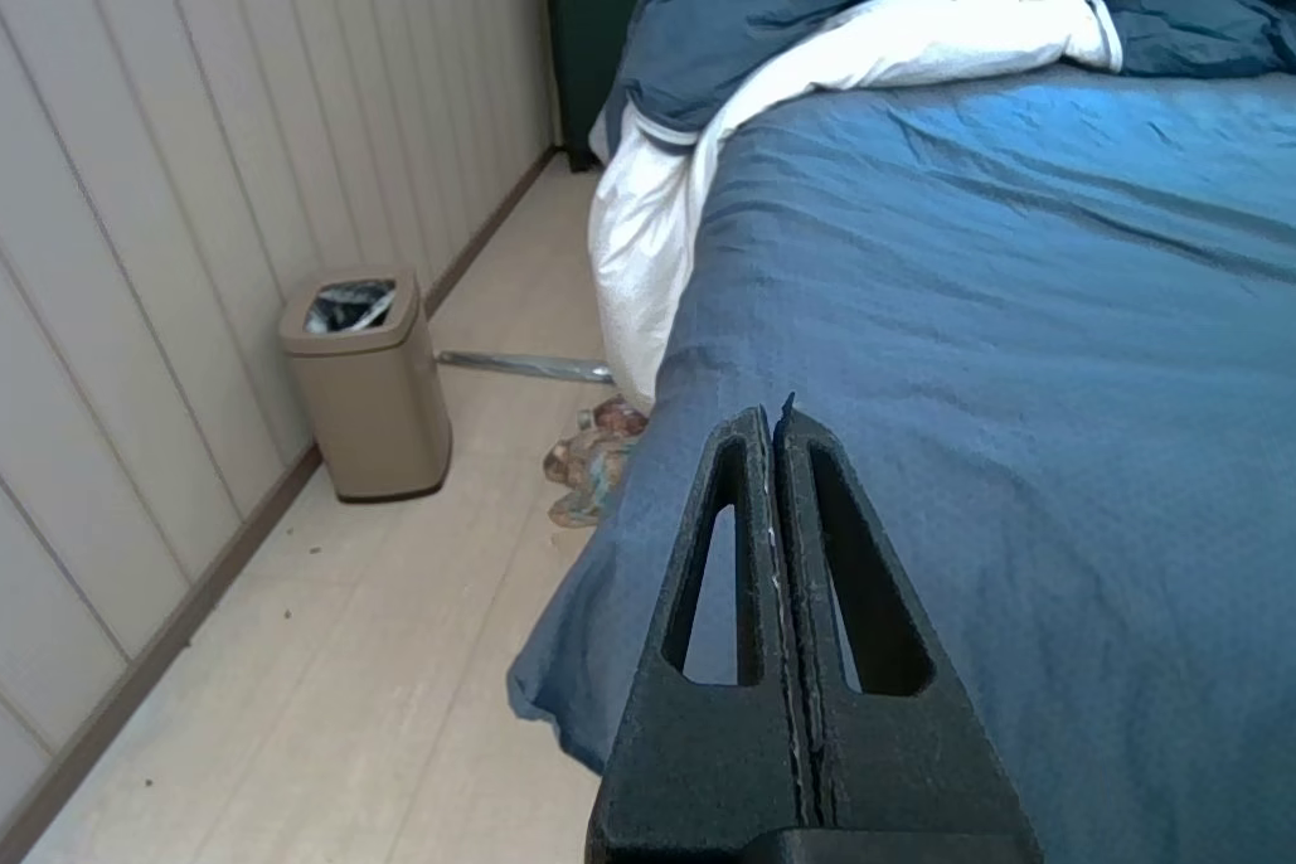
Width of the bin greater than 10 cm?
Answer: Yes
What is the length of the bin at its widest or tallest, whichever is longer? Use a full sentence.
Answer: At its longest, the bin measures roughly 29.5 cm.
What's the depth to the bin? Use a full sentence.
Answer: Measured from the camera, the bin is 95.1 cm away.
